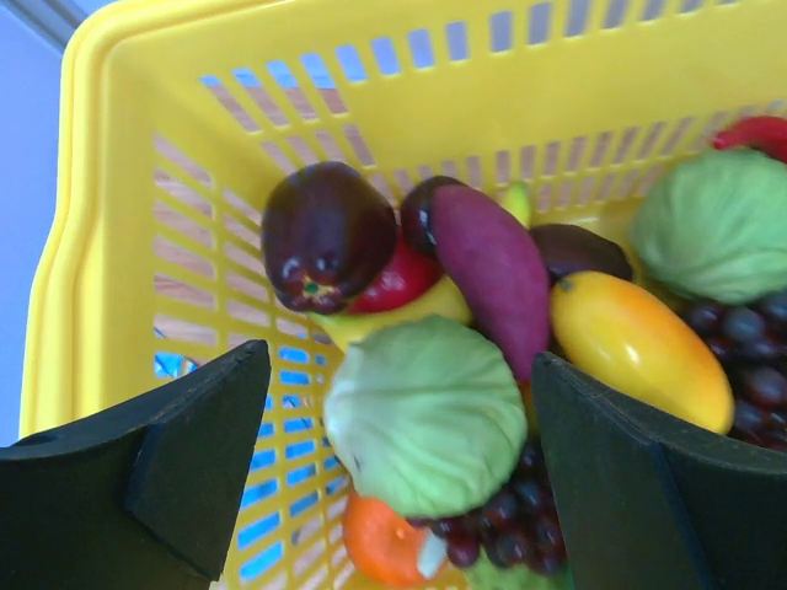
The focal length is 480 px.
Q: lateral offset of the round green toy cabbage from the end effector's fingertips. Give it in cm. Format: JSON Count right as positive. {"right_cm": 1.1}
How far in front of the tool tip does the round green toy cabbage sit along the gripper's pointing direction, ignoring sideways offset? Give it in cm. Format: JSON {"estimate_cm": 1.5}
